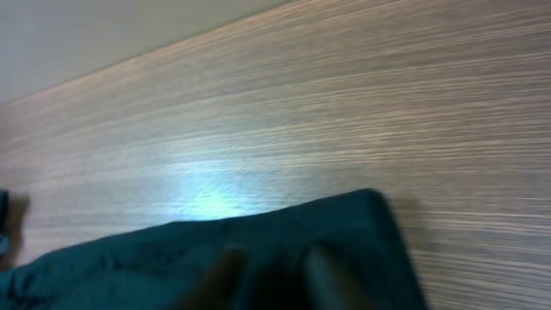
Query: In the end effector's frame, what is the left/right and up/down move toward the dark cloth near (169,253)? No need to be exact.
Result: Aligning the claw with the dark cloth near (169,253) in gripper coordinates takes 9 centimeters to the left and 11 centimeters down.
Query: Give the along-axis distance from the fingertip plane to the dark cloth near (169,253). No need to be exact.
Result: About 12 centimeters along the axis.
